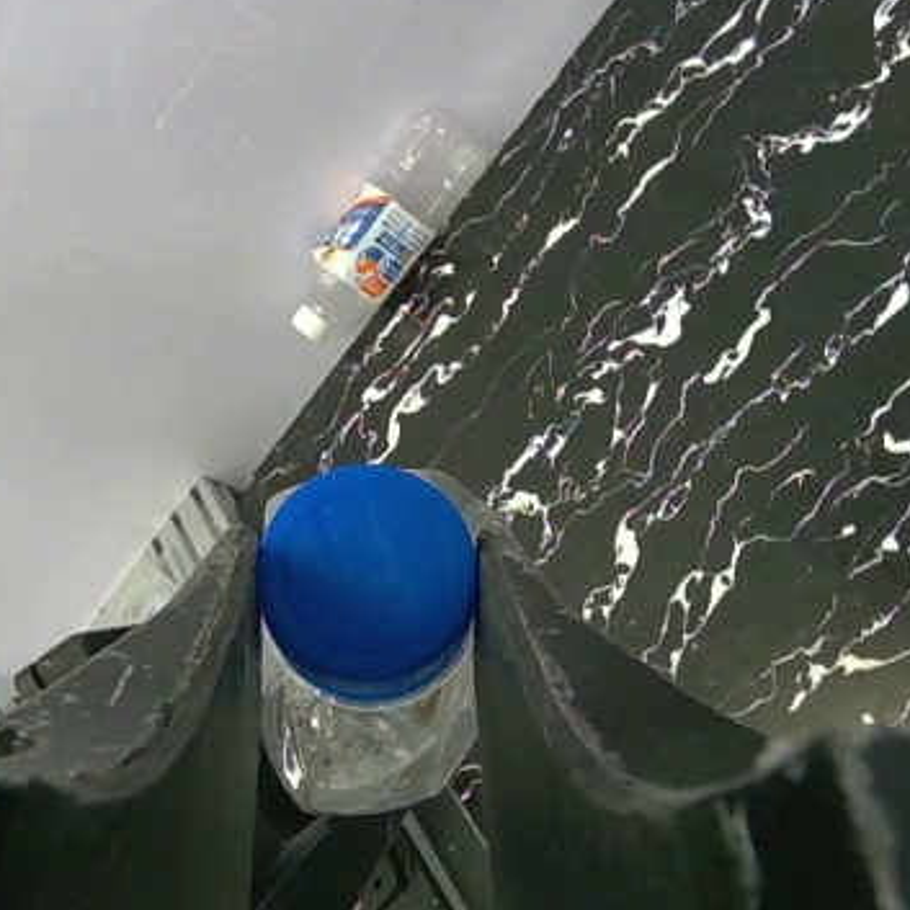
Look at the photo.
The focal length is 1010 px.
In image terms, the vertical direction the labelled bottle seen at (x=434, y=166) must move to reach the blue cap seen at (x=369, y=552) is down.
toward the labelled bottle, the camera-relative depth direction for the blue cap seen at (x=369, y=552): farther
